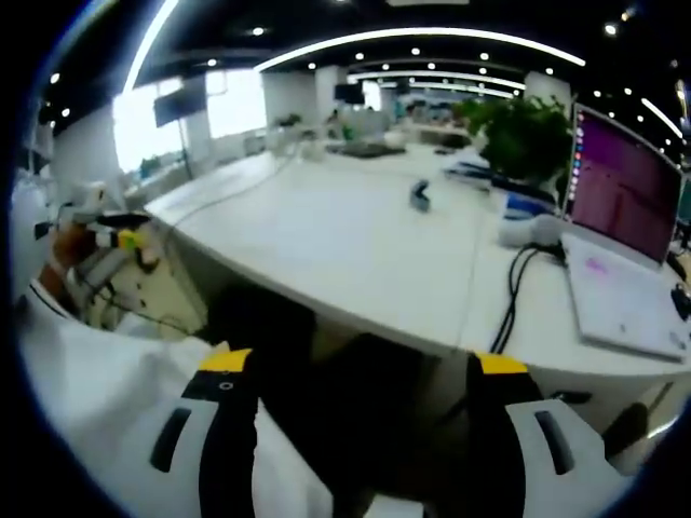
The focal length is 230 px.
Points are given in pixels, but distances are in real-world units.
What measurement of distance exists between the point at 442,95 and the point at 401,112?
1578mm

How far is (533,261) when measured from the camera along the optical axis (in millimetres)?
273

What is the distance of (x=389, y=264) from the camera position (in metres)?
0.292

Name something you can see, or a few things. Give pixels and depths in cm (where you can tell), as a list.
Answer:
- laptop [626, 216]
- green plant [524, 135]: 33.1 cm

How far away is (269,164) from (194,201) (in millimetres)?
405

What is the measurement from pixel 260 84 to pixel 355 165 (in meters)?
5.131

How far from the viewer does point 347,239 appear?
0.350 m

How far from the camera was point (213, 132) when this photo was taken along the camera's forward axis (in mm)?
3408

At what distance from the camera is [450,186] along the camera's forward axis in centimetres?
54.9

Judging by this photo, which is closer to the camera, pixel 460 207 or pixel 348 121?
pixel 460 207

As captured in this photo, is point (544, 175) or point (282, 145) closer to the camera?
point (544, 175)

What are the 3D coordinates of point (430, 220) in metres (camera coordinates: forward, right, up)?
(0.389, 0.128, 0.055)

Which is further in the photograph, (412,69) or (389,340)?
(412,69)

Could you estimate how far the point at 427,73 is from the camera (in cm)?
406.5

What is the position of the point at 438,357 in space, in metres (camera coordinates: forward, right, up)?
(0.204, 0.082, -0.107)

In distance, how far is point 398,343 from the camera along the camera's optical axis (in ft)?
0.694

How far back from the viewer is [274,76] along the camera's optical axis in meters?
3.953

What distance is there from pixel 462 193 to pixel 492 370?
0.502 metres
